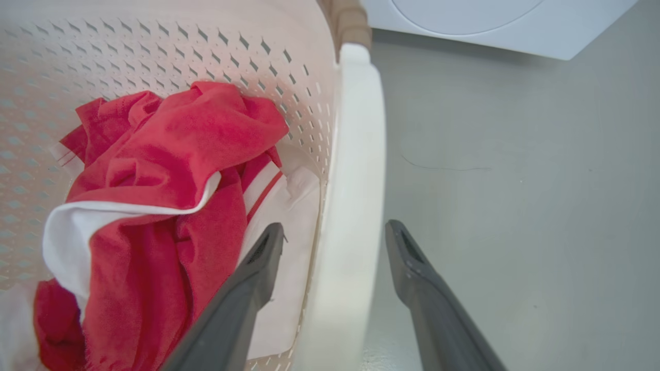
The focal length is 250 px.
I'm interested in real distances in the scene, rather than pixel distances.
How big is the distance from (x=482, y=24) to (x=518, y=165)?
0.389 feet

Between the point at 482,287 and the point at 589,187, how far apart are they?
126mm

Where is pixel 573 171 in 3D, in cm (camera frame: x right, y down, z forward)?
(20.8, -1.1, 21.1)

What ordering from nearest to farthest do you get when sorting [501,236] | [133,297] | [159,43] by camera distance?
[133,297] < [159,43] < [501,236]

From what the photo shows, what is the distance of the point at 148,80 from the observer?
0.184 m

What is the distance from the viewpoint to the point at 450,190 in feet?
0.715

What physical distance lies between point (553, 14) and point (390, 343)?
0.260 m

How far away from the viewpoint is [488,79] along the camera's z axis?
0.233 meters

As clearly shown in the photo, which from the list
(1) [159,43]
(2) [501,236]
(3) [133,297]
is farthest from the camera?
(2) [501,236]

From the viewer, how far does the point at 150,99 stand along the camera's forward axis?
7.48 inches

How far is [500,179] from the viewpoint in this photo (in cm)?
21.6

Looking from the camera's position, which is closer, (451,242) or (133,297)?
(133,297)

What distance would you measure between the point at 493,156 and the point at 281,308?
0.211 m

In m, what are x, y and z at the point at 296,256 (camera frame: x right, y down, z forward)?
(-0.023, 0.049, 0.174)

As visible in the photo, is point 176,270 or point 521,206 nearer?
point 176,270

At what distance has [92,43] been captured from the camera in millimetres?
162

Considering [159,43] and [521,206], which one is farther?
[521,206]

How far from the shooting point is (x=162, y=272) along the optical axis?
0.447 feet

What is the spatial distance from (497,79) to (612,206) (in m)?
0.145

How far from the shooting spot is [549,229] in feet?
0.670

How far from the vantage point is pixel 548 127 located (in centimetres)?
22.0

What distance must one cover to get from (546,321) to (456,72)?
223mm

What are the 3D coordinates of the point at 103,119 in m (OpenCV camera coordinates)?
(-0.179, -0.051, 0.195)
